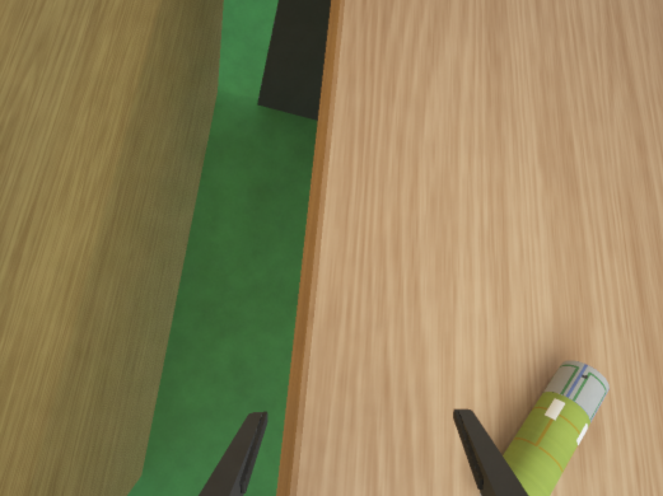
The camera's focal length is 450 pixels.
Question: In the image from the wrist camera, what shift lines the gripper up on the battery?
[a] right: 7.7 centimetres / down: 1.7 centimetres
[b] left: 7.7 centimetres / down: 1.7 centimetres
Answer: a

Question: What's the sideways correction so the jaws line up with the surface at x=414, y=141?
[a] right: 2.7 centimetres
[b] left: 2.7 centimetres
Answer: a

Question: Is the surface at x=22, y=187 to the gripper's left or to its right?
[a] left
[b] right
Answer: a

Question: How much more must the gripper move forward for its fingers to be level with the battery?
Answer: 1.6 centimetres

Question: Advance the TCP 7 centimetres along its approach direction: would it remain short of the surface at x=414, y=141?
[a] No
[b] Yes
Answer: b

